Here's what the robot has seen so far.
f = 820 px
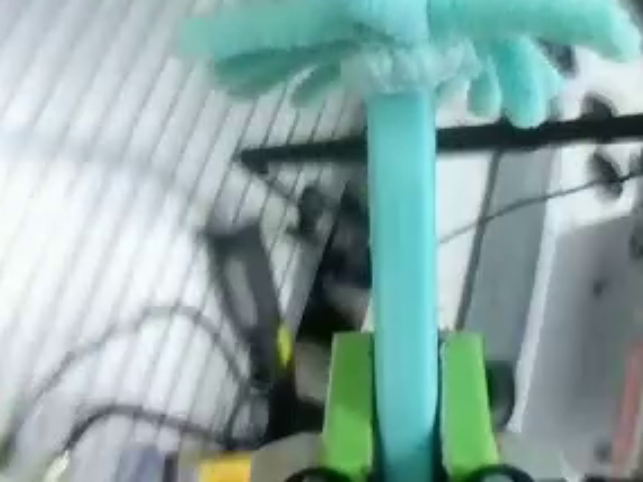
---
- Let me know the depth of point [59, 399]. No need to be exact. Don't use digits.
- sixty-seven centimetres
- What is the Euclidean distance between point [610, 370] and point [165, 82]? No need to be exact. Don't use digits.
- sixty centimetres
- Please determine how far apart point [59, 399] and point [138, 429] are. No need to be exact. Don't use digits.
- nine centimetres
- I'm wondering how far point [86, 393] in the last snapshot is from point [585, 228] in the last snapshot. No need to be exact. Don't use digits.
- sixty-nine centimetres
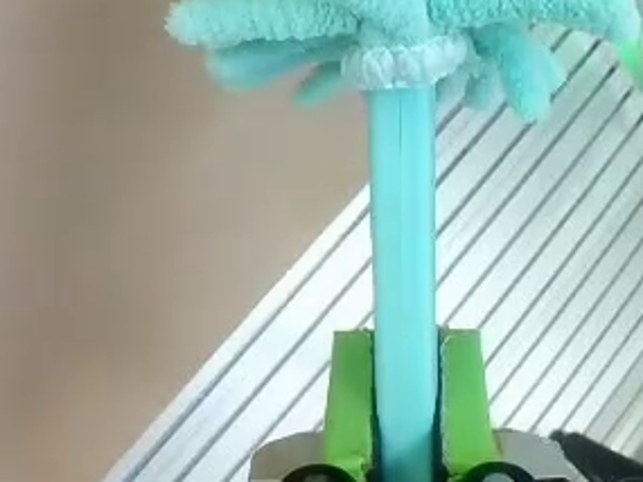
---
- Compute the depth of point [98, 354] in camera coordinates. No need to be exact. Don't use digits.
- forty centimetres
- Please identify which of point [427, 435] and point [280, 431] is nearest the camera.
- point [427, 435]
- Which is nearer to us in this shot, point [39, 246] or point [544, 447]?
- point [544, 447]
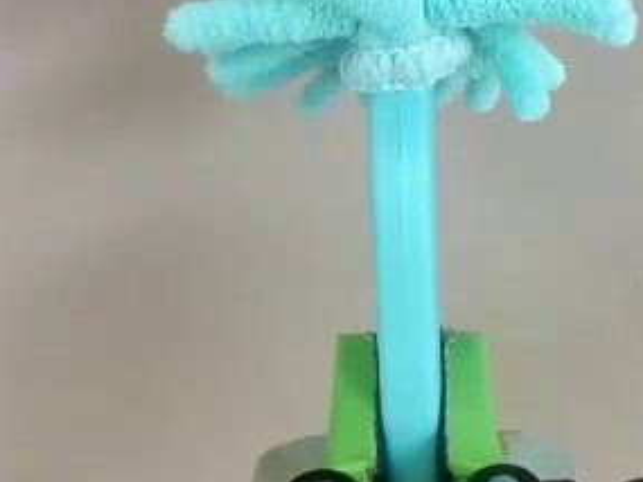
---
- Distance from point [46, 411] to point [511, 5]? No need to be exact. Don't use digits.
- thirty-two centimetres
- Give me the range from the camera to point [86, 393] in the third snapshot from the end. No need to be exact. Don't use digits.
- sixty-nine centimetres
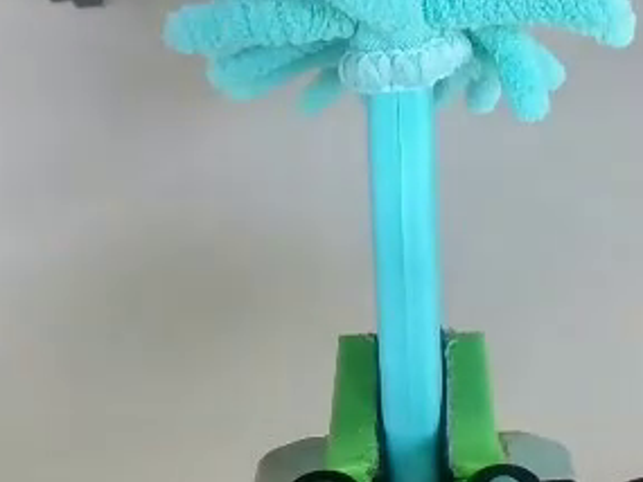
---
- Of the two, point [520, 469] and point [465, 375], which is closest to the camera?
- point [520, 469]
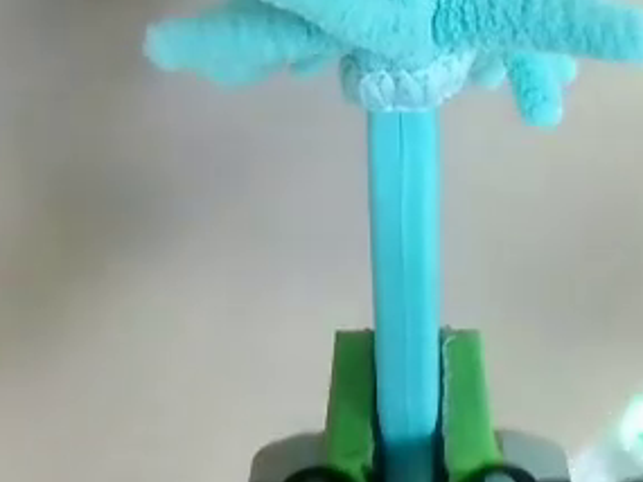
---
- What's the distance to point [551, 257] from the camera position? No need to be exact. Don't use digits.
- forty-one centimetres
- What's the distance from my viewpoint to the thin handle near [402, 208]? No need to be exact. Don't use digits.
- twelve centimetres
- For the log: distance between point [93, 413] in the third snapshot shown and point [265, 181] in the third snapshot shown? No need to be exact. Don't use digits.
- fourteen centimetres
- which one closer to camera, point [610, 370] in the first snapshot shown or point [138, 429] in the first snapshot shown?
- point [138, 429] in the first snapshot shown
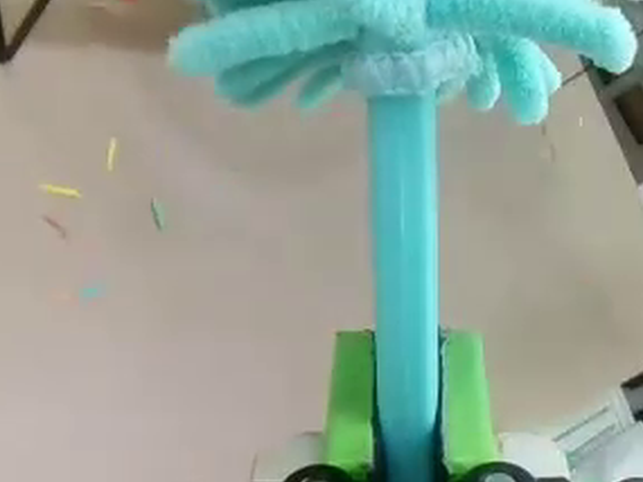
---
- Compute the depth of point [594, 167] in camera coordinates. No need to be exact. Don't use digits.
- one hundred nineteen centimetres
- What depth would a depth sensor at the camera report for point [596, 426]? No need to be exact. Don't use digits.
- one hundred seventeen centimetres
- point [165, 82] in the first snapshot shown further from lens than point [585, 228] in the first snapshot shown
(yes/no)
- no
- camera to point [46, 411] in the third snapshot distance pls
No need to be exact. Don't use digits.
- thirty-six centimetres
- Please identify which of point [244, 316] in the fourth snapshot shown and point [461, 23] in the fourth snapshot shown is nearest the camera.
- point [461, 23] in the fourth snapshot shown
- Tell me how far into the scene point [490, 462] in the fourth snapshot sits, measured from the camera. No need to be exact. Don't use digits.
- eleven centimetres
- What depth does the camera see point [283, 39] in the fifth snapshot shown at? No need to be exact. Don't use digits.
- eleven centimetres
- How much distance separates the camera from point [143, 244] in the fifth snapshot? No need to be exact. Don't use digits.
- thirty-two centimetres
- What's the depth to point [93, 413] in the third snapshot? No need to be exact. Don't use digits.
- thirty-seven centimetres
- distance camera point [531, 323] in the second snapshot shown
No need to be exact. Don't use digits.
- sixty-nine centimetres
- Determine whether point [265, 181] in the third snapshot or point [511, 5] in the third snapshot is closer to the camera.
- point [511, 5] in the third snapshot
